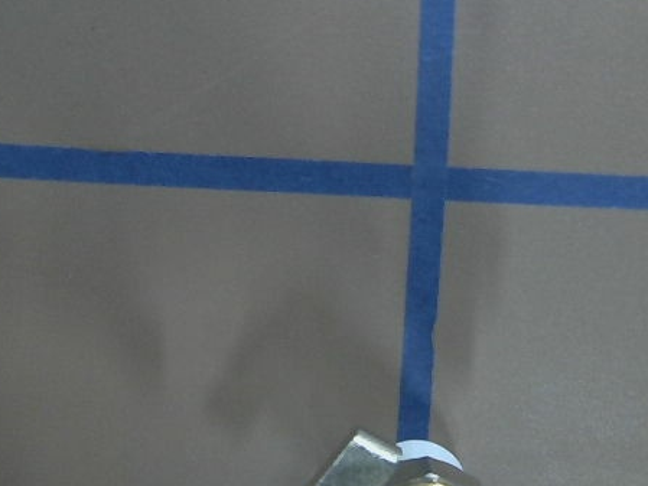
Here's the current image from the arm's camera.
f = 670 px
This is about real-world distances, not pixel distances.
the point at (492, 346) / the point at (579, 277) distance: 0.034 meters.
the point at (250, 72) depth estimate: 0.197 meters.
the point at (579, 277) distance from lens: 0.199 meters.
3D dist the point at (195, 364) to the point at (41, 261): 0.056 meters.
estimated 3D distance, the point at (423, 421) to the point at (250, 72): 0.119 meters.
camera depth of the point at (609, 303): 0.200 meters.
